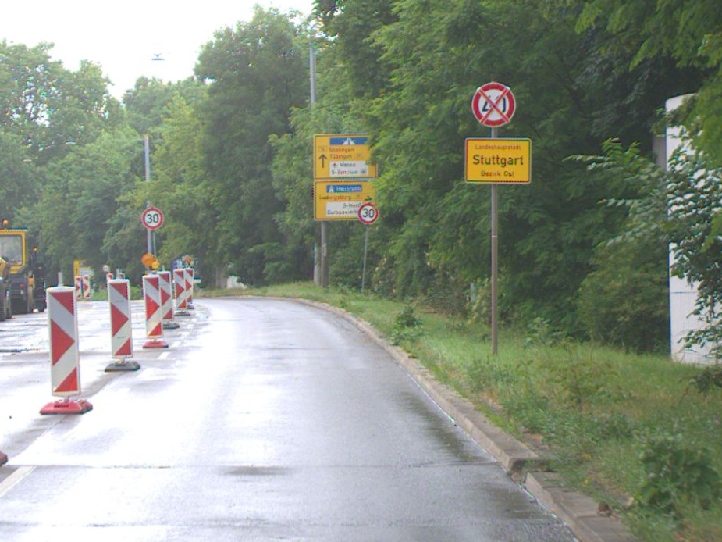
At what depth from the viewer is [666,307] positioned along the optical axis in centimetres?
4317

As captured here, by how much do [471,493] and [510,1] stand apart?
102ft

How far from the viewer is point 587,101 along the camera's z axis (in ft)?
168

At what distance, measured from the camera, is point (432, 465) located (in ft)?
64.1

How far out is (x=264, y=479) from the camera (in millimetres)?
18444

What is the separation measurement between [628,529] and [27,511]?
3.76 meters

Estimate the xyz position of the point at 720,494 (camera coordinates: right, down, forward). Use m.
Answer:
(1.92, 1.19, 14.34)

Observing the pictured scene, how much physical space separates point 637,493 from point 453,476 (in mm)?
2599

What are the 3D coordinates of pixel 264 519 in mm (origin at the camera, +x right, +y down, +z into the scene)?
(-559, 1423, 15376)

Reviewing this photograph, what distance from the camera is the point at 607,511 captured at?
15.2 meters

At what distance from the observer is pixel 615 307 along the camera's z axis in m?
43.7

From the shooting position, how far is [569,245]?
4711 centimetres

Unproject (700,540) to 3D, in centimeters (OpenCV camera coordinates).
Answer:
(173, 136, 1364)

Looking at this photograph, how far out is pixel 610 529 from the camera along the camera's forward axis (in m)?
14.5

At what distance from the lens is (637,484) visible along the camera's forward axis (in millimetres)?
16612
